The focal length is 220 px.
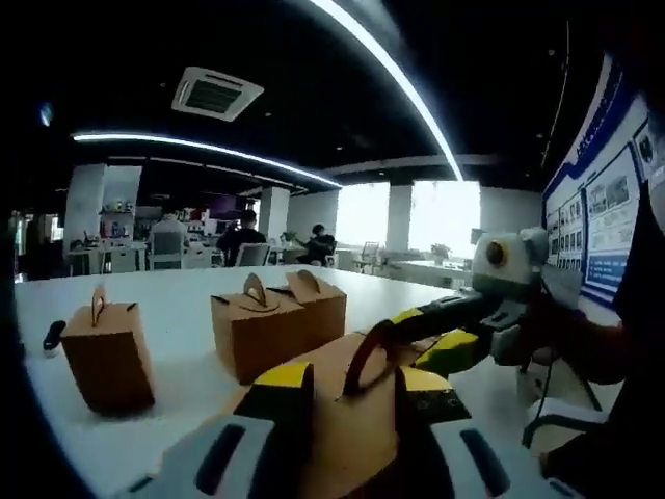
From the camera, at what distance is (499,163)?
2.918 metres

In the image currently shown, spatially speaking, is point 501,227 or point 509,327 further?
point 501,227

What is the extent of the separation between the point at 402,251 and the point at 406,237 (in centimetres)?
31.6

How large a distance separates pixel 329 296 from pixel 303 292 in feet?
0.128

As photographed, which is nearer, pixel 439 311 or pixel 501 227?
pixel 439 311

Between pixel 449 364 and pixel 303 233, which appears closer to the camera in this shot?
pixel 449 364

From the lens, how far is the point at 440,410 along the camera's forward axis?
66mm

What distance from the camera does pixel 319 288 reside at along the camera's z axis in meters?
0.321

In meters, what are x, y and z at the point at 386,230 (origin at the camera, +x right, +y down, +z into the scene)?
(0.866, -0.848, 4.932)

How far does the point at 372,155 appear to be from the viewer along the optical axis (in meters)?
3.960

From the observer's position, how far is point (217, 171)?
4189 mm

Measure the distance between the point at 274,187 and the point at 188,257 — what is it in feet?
12.583

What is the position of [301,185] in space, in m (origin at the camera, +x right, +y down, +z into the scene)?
(-1.299, -2.275, 5.697)

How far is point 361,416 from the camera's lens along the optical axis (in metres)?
0.087

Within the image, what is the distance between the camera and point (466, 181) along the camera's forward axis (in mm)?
3926

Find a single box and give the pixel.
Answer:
(101, 353)

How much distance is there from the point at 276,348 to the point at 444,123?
3.385 meters

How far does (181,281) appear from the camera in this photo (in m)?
0.594
